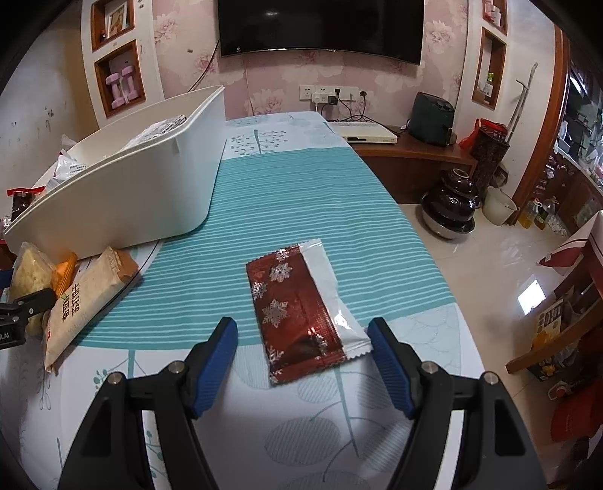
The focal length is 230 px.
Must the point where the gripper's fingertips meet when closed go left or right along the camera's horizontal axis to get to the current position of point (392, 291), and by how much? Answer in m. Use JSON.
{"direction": "right", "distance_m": 0.056}

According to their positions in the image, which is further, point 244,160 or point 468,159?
point 468,159

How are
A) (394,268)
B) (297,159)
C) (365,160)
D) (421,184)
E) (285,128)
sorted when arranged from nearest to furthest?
1. (394,268)
2. (297,159)
3. (285,128)
4. (365,160)
5. (421,184)

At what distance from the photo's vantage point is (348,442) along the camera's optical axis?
0.083 m

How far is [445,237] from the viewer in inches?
41.29

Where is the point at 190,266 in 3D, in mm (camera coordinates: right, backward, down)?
(-83, -159, 6)

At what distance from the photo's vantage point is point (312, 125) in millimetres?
331

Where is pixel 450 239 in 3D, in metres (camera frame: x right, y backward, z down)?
(0.829, -1.089, -0.108)

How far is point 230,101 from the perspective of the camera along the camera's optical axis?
0.985 metres

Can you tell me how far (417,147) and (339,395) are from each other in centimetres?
126.9

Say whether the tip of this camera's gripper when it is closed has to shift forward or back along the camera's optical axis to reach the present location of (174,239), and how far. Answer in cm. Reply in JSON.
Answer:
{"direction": "forward", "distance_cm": 4.4}

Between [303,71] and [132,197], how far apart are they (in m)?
1.232

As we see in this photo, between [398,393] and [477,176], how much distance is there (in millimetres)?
1603

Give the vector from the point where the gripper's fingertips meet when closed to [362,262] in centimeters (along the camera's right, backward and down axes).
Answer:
(4.0, -2.3, -3.4)

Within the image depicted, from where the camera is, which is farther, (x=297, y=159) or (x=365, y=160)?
(x=365, y=160)

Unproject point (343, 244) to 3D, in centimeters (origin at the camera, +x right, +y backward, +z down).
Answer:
(3.0, -16.4, -1.1)

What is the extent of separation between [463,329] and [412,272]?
0.176 feet

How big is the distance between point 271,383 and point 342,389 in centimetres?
3.6

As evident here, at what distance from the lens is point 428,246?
105.9 centimetres

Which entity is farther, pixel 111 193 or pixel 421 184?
pixel 421 184

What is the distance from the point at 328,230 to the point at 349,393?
116 millimetres

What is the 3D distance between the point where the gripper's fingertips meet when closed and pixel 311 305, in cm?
1.8

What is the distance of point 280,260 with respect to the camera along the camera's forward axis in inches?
5.66

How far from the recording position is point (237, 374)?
107 millimetres

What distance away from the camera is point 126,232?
148mm

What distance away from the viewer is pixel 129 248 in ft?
0.550

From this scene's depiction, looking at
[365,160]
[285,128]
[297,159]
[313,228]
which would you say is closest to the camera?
[313,228]
